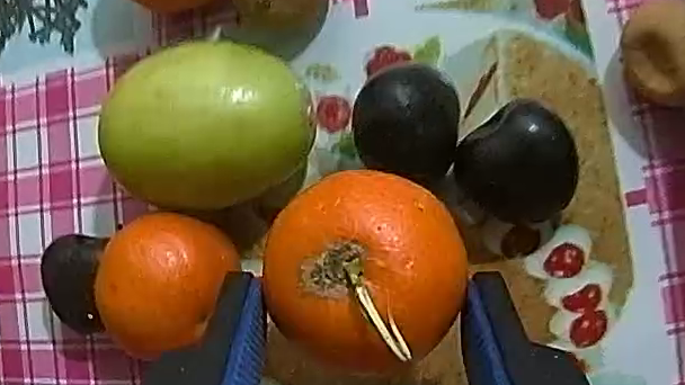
Q: Horizontally in the camera view, the space between the orange at x=381, y=227 and the large green fruit at x=199, y=126 lies on which side of the large green fruit at x=199, y=126, left or right?
A: right
Q: Compared with panning left, does panning the camera right carry more or less chance of the large green fruit at x=199, y=126 blocking the middle of the view?
A: less
Q: Moving the small brown fruit at x=675, y=60 only sideways to close the gap with the orange at x=381, y=227, does it go left or right?
A: left
Q: Where should a text box go to avoid covering the small brown fruit at x=675, y=60, right or left?
A: left
